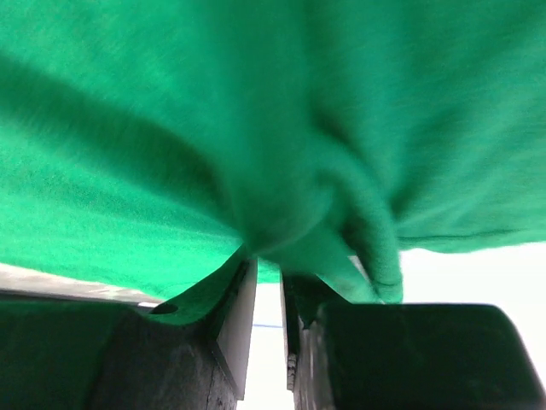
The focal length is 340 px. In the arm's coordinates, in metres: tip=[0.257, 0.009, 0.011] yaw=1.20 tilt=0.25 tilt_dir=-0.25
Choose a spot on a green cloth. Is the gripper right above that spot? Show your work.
Green cloth: at (319, 131)
Spot straight below the gripper: (267, 244)
Offset right in the image ≈ 0.018 m
Offset up in the image ≈ 0.059 m
Image right, in the arm's axes = (cos(yaw), sin(yaw)) = (cos(1.20), sin(1.20)) = (0.362, 0.932)
Image up, in the arm's axes = (-sin(yaw), cos(yaw)) = (-0.932, 0.362)
Move = offset right · image right + offset up · image up = 0.018 · (0.362, 0.932) + 0.059 · (-0.932, 0.362) = (-0.048, 0.038) m
Goal = tip + move = (0.257, 0.009) + (-0.048, 0.038) = (0.209, 0.047) m
Distance to move = √((-0.048)² + 0.038²) = 0.061 m
Lined up (within 0.02 m)? 0.061 ≥ 0.02, so no
